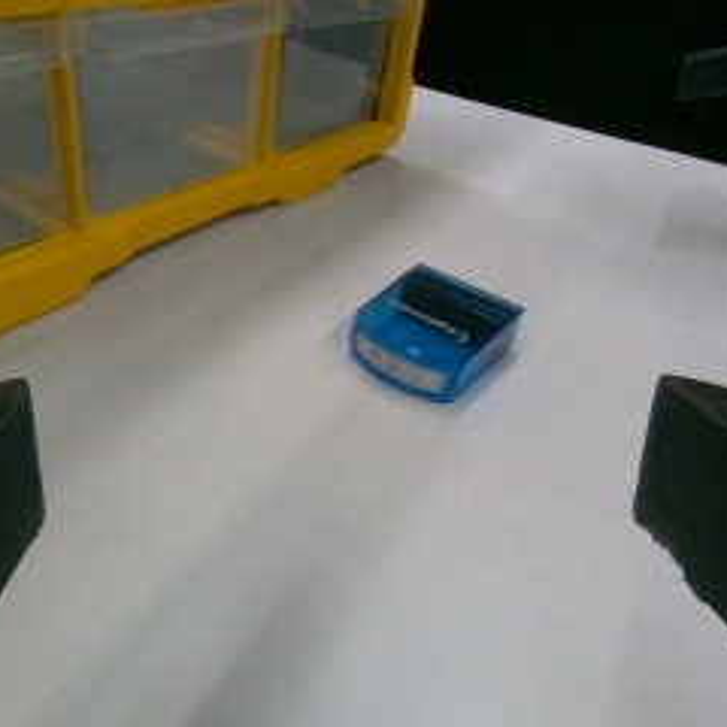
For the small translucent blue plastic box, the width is 0.055 metres.
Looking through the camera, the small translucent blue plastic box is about 0.258 metres away.
